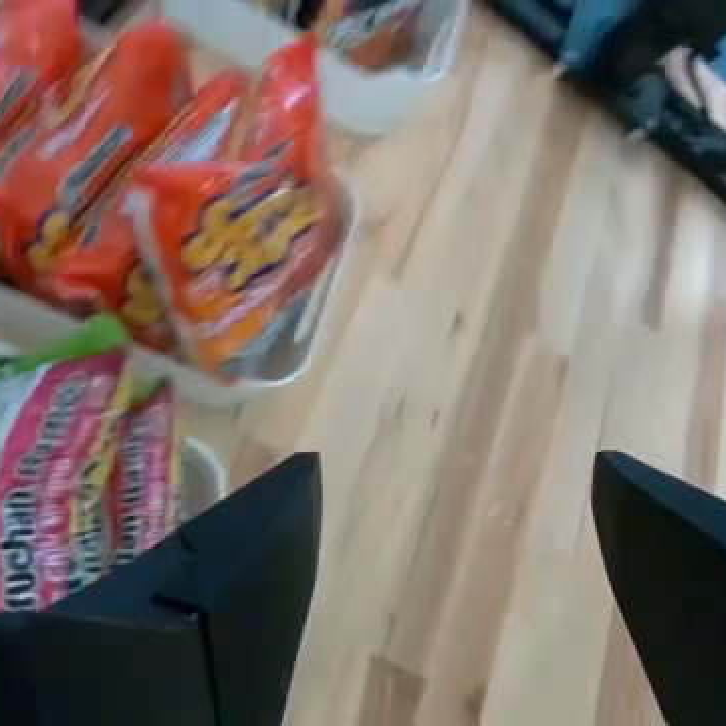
Determine the axial distance between the fingertips and the orange packet at (13, 49). Round it. Reply in plain English.
0.20 m in the pointing direction.
What's the planar correction from the current tool axis to the orange packet at (13, 49)? Round it. Reply in plain English.
Go 0.17 m left and 0.09 m up.
